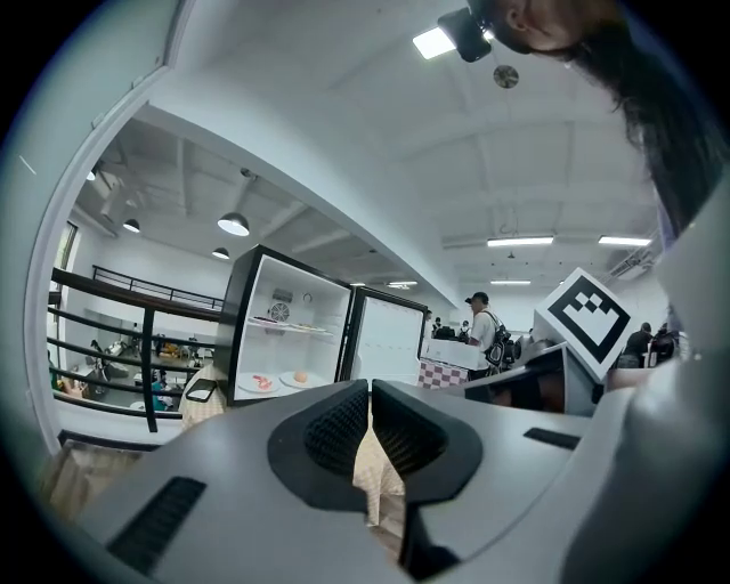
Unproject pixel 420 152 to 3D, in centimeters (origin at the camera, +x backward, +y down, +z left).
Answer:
(-214.0, -216.0, -80.8)

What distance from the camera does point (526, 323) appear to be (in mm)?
4270

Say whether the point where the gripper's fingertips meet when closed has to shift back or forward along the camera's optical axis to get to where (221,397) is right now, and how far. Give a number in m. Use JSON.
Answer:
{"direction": "forward", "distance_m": 0.279}

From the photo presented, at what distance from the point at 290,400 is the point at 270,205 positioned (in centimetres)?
430.9

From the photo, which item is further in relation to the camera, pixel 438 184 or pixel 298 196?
pixel 438 184

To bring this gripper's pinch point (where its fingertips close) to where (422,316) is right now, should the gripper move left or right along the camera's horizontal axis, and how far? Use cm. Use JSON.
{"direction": "right", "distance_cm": 27.8}

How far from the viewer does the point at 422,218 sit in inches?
126.87

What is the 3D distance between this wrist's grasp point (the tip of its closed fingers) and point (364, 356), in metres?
0.619

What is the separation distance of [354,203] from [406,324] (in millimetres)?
1573

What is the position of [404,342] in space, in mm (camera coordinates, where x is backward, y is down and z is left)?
(-802, 237, -178)

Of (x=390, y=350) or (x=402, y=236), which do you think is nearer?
(x=390, y=350)

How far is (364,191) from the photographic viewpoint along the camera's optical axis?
76.22 inches

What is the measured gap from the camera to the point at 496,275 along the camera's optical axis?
15.977 feet

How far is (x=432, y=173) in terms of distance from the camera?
246.8cm

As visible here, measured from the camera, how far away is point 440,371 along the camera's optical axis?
1575 mm

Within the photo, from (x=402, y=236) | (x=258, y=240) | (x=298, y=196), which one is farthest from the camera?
(x=258, y=240)

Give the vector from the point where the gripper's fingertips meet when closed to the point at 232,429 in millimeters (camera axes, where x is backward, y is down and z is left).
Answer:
(65, -1, 60)

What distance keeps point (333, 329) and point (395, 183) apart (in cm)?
266.1

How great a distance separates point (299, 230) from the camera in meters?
4.100

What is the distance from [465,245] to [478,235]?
0.412 m

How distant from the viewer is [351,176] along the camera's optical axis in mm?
1775

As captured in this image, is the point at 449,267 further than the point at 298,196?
Yes

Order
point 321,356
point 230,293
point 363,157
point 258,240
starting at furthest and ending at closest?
point 258,240 > point 363,157 > point 321,356 > point 230,293

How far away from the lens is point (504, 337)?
1433 millimetres

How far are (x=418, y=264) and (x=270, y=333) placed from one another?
284.9 centimetres

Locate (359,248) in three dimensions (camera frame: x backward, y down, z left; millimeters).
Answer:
(-4397, -1186, 193)

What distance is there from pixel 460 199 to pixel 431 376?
3.103 metres
